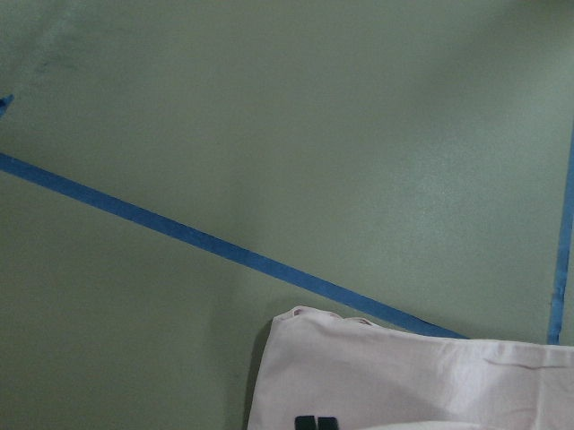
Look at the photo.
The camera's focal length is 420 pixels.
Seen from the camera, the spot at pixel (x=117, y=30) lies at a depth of two hundred ninety-three millimetres.
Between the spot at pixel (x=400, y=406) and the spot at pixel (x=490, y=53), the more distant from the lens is the spot at pixel (x=490, y=53).
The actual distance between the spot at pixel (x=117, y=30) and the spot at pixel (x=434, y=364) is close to three hundred twelve millimetres.
